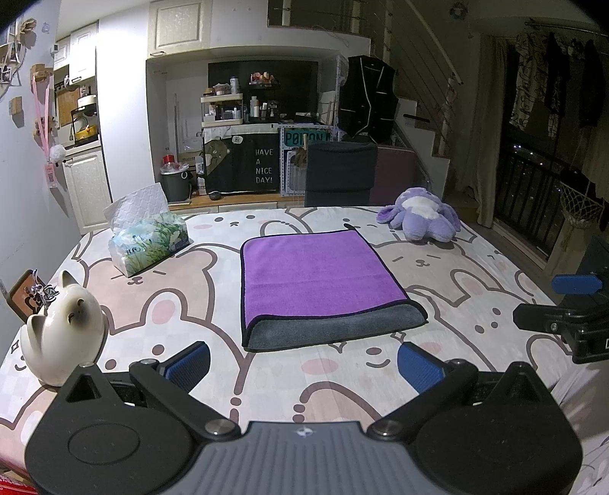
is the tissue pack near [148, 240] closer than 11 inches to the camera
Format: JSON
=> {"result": false}
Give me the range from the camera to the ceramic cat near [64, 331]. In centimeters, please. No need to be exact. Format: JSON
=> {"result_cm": 29}
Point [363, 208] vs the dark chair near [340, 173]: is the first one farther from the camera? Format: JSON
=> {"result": false}
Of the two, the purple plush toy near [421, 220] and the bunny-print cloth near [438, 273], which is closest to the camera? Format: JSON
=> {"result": "bunny-print cloth"}
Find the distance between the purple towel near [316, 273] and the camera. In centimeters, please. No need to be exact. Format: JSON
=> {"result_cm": 55}
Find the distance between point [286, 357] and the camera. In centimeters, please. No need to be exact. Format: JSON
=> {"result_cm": 39}
